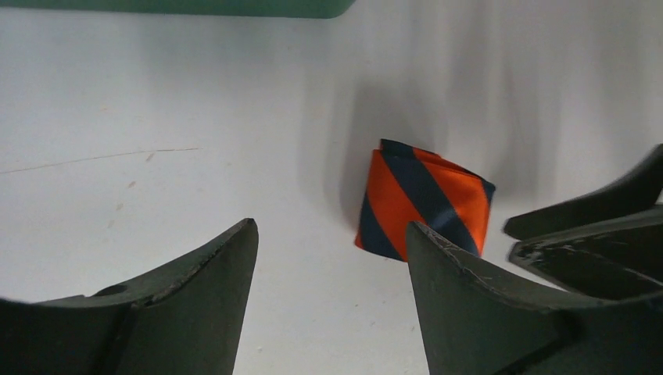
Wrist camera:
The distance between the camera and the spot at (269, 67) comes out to 0.23 meters.
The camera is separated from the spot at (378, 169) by 0.21 meters.
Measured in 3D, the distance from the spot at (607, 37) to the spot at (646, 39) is 0.05 meters.
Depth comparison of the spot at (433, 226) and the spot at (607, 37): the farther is the spot at (607, 37).
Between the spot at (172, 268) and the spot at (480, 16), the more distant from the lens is the spot at (480, 16).
